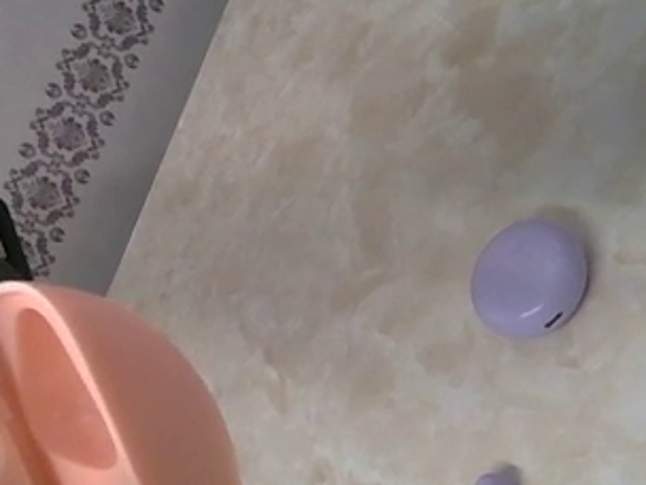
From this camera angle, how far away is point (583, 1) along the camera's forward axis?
0.404 m

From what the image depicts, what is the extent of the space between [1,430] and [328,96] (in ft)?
1.579

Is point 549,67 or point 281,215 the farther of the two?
point 281,215

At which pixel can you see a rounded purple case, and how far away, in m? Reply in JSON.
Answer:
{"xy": [534, 279], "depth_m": 0.334}

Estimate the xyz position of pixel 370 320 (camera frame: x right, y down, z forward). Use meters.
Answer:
(0.024, 0.040, 0.430)

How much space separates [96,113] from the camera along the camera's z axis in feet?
2.552

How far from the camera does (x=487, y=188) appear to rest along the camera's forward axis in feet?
1.324

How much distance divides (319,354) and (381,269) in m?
0.057

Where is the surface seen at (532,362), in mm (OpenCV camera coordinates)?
(83, 48, 342)

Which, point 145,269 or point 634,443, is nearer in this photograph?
point 634,443

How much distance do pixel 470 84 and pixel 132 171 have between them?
44.4 cm

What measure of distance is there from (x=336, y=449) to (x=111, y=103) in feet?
1.600

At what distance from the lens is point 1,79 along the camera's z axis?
2.385 feet

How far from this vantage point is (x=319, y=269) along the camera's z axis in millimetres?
483

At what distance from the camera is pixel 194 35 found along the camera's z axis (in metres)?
0.825

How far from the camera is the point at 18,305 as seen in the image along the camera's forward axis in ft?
0.285

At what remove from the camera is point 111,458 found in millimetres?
85

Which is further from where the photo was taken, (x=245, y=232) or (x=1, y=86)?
(x=1, y=86)
